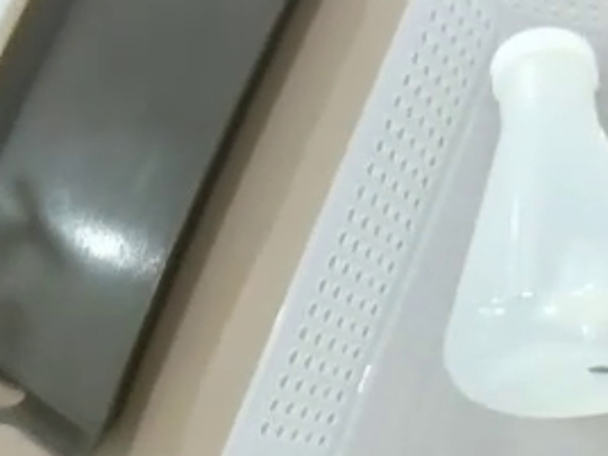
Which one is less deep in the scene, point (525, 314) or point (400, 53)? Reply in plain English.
Of point (525, 314) and point (400, 53), the camera is closer to point (525, 314).
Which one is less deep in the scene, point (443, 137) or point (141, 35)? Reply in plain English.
Of point (443, 137) and point (141, 35), the camera is closer to point (443, 137).
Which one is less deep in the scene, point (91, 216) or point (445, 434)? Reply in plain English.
Of point (91, 216) and point (445, 434), the camera is closer to point (445, 434).
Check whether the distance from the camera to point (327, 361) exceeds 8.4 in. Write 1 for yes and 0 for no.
1
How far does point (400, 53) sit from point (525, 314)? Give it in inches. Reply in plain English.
Point (525, 314) and point (400, 53) sit about 5.6 in from each other.
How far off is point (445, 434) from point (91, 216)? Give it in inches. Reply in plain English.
A straight line from point (91, 216) to point (445, 434) would be 11.9 in long.
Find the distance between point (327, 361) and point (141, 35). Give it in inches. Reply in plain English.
Going straight from point (327, 361) to point (141, 35) covers 12.7 in.
